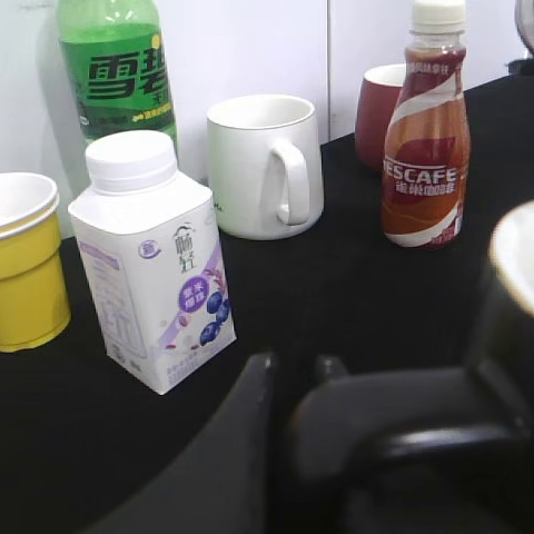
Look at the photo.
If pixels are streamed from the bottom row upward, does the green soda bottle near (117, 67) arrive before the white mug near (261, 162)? no
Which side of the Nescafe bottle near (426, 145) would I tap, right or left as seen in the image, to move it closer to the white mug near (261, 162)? right
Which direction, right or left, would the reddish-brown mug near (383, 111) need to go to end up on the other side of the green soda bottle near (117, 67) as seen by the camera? left
